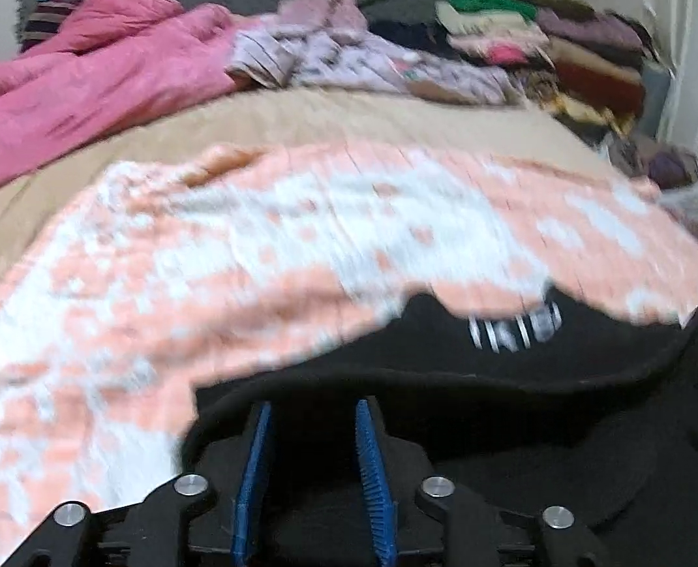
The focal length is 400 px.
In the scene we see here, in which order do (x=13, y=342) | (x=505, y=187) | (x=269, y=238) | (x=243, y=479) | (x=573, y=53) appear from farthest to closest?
1. (x=573, y=53)
2. (x=505, y=187)
3. (x=269, y=238)
4. (x=13, y=342)
5. (x=243, y=479)

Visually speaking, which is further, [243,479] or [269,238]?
[269,238]

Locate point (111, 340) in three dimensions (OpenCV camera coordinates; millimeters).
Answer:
(-155, 35, 228)

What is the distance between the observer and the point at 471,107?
2.731 feet

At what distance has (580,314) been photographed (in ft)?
0.969

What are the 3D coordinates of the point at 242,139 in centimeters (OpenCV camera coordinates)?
(-15.4, -21.5, 55.6)

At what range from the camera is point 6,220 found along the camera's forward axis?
1.228 feet

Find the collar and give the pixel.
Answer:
(513,329)

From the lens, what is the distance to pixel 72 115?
0.532 metres

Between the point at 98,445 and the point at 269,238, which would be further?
the point at 269,238

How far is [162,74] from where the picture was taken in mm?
644

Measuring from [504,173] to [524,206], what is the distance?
103 millimetres

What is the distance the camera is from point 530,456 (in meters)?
0.177

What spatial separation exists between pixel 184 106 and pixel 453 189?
0.532 meters

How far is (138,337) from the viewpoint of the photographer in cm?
23.1

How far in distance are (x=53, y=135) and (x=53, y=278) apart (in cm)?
40.3

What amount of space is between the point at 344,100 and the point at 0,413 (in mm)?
749

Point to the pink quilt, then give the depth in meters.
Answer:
(6, 113), 0.468 meters

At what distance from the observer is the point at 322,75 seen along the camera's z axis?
807 mm
